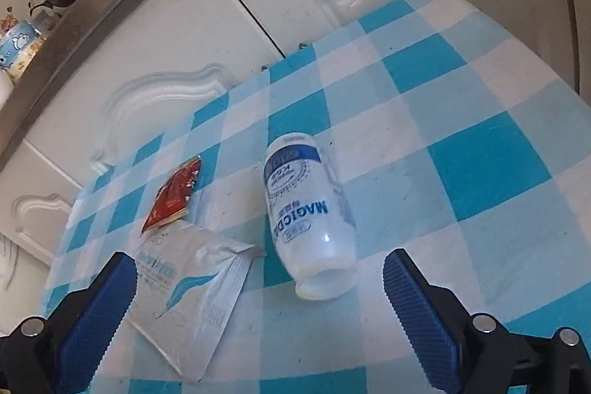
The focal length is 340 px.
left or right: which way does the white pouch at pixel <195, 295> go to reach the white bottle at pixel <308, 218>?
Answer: Right
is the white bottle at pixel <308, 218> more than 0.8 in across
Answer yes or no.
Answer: Yes
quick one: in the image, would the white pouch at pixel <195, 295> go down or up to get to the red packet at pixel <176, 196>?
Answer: Up
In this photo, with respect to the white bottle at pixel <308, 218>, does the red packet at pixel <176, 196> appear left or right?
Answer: Left
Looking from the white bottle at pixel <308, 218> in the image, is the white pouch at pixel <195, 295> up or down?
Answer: Down
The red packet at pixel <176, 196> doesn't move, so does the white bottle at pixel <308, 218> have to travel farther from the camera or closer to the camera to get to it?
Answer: Farther
